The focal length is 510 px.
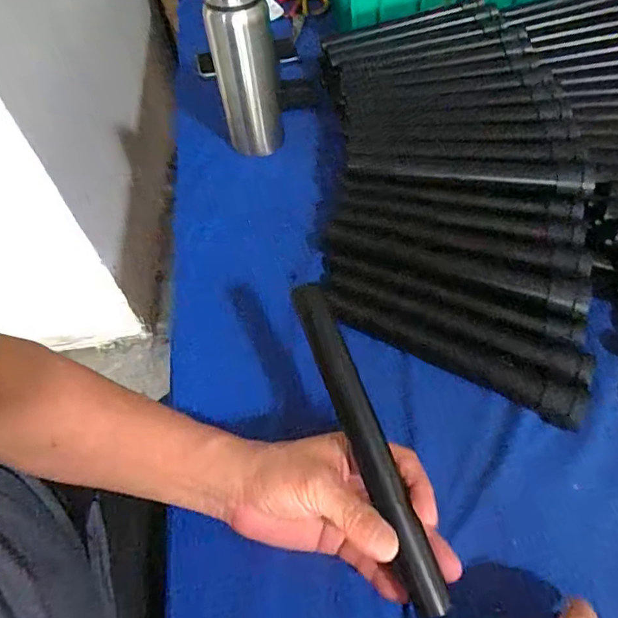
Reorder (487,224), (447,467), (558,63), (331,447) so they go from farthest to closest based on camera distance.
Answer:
(558,63) → (487,224) → (447,467) → (331,447)

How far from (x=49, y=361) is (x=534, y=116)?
527mm

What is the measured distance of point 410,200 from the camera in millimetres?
516

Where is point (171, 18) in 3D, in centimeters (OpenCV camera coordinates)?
(-39.5, -83.8, 139.9)

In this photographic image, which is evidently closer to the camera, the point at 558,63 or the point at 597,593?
the point at 597,593

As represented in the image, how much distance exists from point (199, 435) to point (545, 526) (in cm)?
26.1

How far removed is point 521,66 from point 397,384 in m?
0.436

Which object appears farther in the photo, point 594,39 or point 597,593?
point 594,39

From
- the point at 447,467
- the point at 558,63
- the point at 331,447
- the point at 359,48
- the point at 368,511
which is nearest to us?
the point at 368,511

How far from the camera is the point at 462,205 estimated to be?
504 millimetres

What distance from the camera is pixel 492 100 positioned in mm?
556

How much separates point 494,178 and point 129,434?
404 mm

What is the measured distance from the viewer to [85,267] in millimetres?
1075

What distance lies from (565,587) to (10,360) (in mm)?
423

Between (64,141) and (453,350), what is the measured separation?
110.5 centimetres

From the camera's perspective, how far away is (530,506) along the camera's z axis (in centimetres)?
39.2

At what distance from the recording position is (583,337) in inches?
16.76

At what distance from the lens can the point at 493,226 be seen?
0.486 meters

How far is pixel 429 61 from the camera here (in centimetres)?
62.8

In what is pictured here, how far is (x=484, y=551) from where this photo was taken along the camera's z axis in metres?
0.382

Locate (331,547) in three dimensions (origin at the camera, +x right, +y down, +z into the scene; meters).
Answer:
(0.017, 0.164, 0.371)

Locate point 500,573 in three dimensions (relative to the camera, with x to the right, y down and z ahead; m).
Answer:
(0.137, 0.187, 0.375)

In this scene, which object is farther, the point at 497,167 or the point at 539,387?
the point at 497,167
